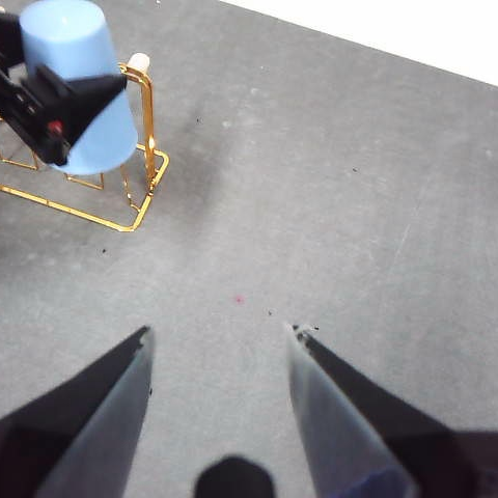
Operator question: how far should I jog the arm left/right and up/down to center on the cup @ (66, 36)?
10.6 cm to the left and 9.0 cm up
distance from camera to the cup @ (66, 36)?
about 31.0 cm
